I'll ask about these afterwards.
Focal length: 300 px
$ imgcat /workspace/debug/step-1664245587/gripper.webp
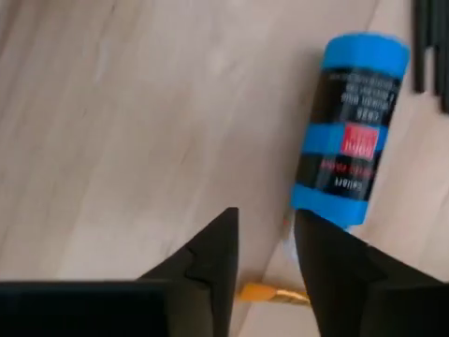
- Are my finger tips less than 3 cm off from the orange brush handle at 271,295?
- no
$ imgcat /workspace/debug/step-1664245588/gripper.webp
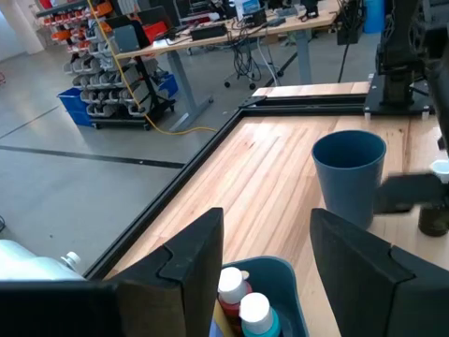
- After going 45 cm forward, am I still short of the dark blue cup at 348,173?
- no
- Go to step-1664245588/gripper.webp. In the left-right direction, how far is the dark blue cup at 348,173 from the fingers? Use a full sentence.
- Centering the tool tip on the dark blue cup at 348,173 calls for a sideways translation of 11.2 cm to the right.
